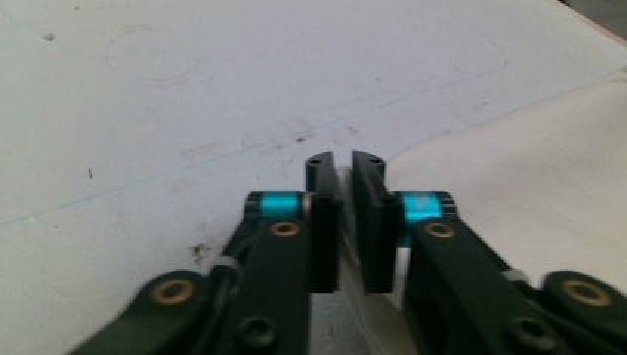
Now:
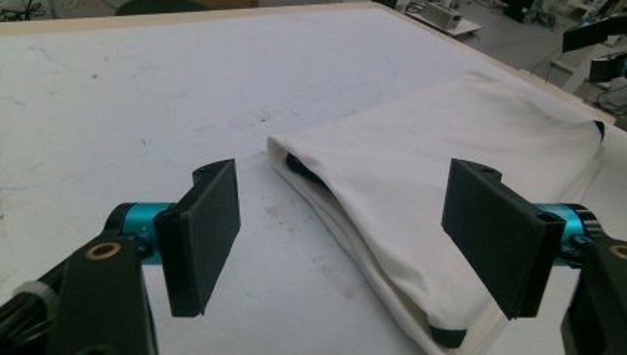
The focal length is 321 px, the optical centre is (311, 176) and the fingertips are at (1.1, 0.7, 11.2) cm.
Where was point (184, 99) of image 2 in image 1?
[179, 90]
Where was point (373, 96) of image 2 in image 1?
[474, 104]
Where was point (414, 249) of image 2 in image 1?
out of view
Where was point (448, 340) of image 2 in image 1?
out of view
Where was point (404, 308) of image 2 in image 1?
out of view
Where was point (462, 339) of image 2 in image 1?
out of view
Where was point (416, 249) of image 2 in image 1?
out of view
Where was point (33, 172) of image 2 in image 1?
out of view
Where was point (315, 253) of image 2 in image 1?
out of view
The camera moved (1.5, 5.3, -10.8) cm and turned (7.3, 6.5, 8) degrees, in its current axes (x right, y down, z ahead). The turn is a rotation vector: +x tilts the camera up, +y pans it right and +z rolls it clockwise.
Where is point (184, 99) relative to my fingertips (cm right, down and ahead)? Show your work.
Match in image 1: (179, 90)
Lens distortion: small
Corrected for the turn = (179, 90) rotated by (-7.3, -6.5, -8) degrees = (129, 151)
Parallax in x = 129 - 184 = -55 px
Pixels from centre = 129 - 311 = -182 px
Depth = (focal length * move right - pixels from centre * move ahead) / parallax = (321 * 1.5 - (-182) * (-10.8)) / (-55) = (481.5 - 1965.6) / (-55) = -1484.1 / (-55) = 27.0 cm
Right of the camera ≈ -10.9 cm
Down from the camera ≈ -6.5 cm
From the fingertips = (right, down, depth) - fingertips = (-10.9, -6.5, 27.0) - (1.1, 0.7, 11.2) = (-12.0, -7.2, 15.8) cm
Between the fingers? no
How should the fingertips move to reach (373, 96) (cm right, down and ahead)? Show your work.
Match in image 1: (474, 104)
Lens distortion: small
Corrected for the turn = (474, 104) rotated by (-7.3, -6.5, -8) degrees = (420, 130)
Parallax in x = 420 - 373 = 47 px
Pixels from centre = 420 - 311 = 109 px
Depth = (focal length * move right - pixels from centre * move ahead) / parallax = (321 * 1.5 - 109 * (-10.8)) / 47 = (481.5 - (-1177.2)) / 47 = 1658.7 / 47 = 35.3 cm
Right of the camera = (x - centre x) * depth / focal length = (373 - 311) * 35.3 / 321 = 6.8 cm
Down from the camera = (y - centre y) * depth / focal length = (96 - 176) * 35.3 / 321 = -8.8 cm
From the fingertips = (right, down, depth) - fingertips = (6.8, -8.8, 35.3) - (1.1, 0.7, 11.2) = (5.7, -9.5, 24.1) cm
Between the fingers? no
